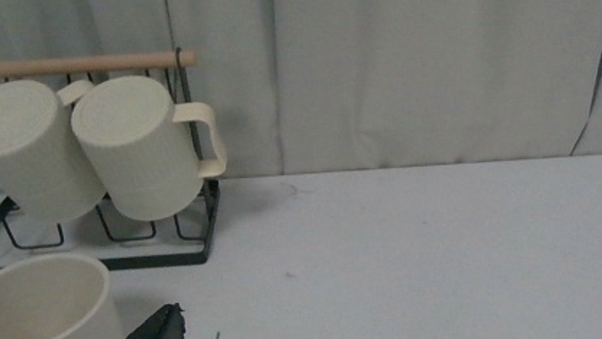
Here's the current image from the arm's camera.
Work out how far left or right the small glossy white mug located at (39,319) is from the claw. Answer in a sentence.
To be in line with the small glossy white mug located at (39,319), the fingertips should slide 9.0 inches to the left.
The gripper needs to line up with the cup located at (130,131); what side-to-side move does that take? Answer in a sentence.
Centering the tool tip on the cup located at (130,131) calls for a sideways translation of 6.6 inches to the left.
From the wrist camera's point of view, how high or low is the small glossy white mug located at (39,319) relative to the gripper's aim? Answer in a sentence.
To line the gripper up with the small glossy white mug located at (39,319) in its own frame, it must move 8.7 inches down.
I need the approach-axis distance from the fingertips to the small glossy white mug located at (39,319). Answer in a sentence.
Ignoring sideways offset, the small glossy white mug located at (39,319) is ahead of the fingertips along the gripper's axis by 8.9 inches.
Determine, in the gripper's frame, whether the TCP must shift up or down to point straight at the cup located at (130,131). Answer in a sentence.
In the gripper frame, the vertical direction toward the cup located at (130,131) is down.
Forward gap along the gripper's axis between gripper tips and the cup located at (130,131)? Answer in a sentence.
The gripper's remaining advance to be level with the cup located at (130,131) is 12.0 inches.
